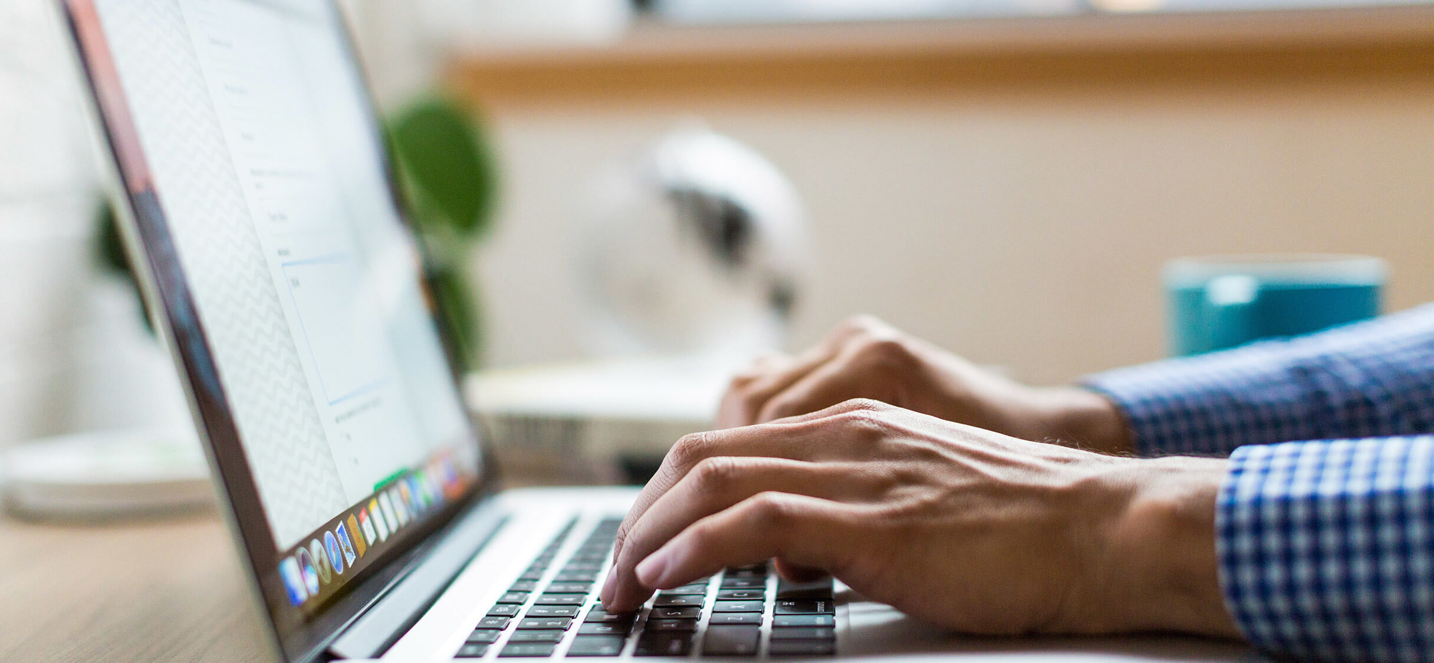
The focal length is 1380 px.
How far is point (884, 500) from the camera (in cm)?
35.8
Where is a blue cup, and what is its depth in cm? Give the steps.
Position in the image: (1265, 297)
Endpoints: (1167, 311), (1382, 282)
Size in pixels = sqrt((1382 - 1167)**2 + (311 - 282)**2) = 217 px
True size ~ 9.5 cm
Depth = focal length * true size / size in pixels = 1380 * 9.5 / 217 = 60.4 cm
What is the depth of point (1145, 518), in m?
0.353
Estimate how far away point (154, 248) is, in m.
0.329
